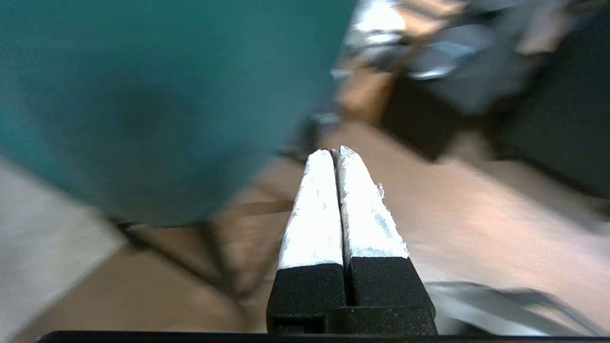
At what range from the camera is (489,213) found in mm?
1012

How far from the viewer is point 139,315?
0.776 meters

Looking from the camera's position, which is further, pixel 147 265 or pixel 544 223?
pixel 544 223

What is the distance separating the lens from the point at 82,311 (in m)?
0.771

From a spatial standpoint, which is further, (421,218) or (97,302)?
(421,218)

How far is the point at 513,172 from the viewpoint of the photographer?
1.095 m

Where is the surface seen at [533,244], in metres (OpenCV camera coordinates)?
(0.713, 0.217, 0.961)

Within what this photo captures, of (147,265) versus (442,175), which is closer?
(147,265)

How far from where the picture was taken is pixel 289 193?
3.287 feet

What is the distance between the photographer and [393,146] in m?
1.088

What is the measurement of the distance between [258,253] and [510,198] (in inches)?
33.58

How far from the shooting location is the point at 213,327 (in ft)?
2.490

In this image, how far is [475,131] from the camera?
1.150 meters

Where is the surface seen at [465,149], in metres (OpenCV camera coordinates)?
(0.582, -0.094, 1.130)

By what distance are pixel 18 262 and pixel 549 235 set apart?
1.559 meters

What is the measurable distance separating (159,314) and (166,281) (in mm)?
82

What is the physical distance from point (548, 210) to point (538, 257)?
189 millimetres

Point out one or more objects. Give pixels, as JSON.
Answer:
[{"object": "teal stool", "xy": [143, 95]}]
